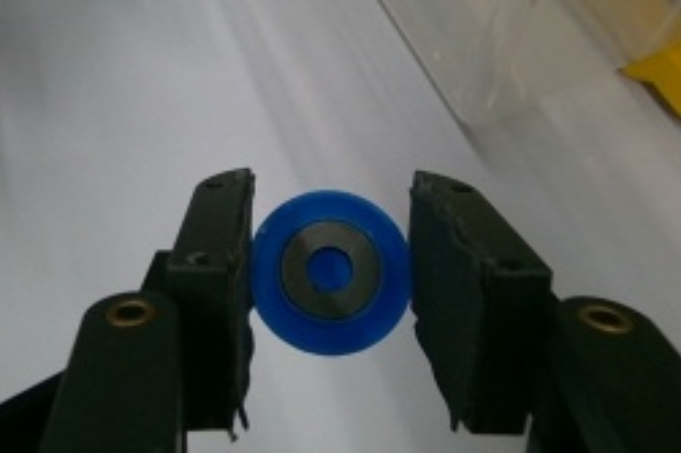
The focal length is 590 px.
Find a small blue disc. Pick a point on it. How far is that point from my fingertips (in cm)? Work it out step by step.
Where the fingertips would meet: at (319, 207), depth: about 11.2 cm
Small blue disc: at (329, 272), depth: about 8.6 cm
Forward = object depth - fingertip depth = 8.6 - 11.2 = -2.6 cm
Right of the fingertips: about -0.1 cm
Down from the fingertips: about 0.8 cm
Straight-line distance = sqrt(forward^2 + right^2 + down^2) = sqrt((-2.6)^2 + (-0.1)^2 + 0.8^2) = 2.7 cm
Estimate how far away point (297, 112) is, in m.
0.227
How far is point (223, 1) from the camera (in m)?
0.255
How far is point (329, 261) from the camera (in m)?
0.086
